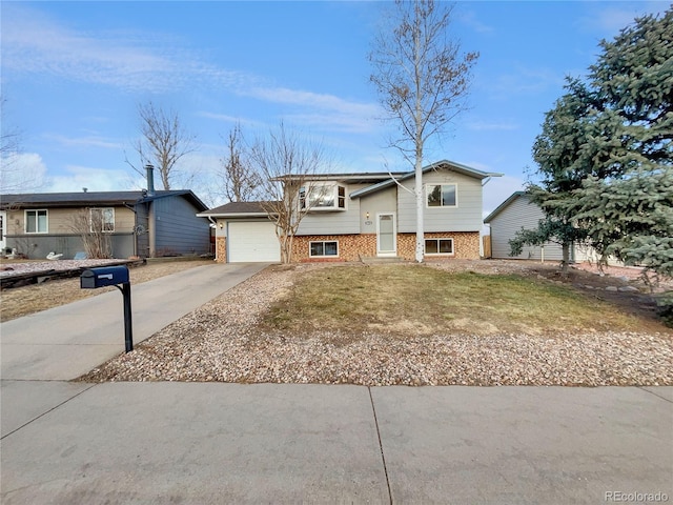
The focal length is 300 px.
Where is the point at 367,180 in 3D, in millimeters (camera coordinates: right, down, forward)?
(1623, -3769, 15891)

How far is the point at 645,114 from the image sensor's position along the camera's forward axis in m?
5.63

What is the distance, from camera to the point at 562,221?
7809 mm

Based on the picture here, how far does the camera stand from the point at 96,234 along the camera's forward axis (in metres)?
15.6

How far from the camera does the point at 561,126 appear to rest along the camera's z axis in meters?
6.57

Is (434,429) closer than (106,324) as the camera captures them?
Yes

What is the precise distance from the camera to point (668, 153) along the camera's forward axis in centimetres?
533

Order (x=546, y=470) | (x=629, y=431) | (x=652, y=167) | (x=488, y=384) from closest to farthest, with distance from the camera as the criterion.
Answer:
(x=546, y=470) → (x=629, y=431) → (x=488, y=384) → (x=652, y=167)

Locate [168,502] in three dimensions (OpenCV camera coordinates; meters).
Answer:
(-1.03, 1.53, 1.86)

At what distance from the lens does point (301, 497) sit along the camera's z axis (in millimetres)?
1891

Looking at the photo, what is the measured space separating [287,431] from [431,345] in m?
2.53

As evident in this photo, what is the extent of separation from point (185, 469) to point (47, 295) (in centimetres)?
854

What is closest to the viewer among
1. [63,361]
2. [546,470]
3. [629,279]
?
[546,470]

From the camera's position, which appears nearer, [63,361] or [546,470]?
[546,470]

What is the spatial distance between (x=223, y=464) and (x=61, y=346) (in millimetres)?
4030

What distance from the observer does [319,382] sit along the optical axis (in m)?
3.37

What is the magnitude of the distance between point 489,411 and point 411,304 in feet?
11.6

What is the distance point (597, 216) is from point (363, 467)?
5.88 m

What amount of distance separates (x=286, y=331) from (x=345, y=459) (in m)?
2.85

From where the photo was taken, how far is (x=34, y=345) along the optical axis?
14.9ft

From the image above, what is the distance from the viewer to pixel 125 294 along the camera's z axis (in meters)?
4.21

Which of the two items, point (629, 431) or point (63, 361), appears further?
point (63, 361)

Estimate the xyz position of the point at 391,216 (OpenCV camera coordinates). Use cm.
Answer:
(289, -190, 1589)
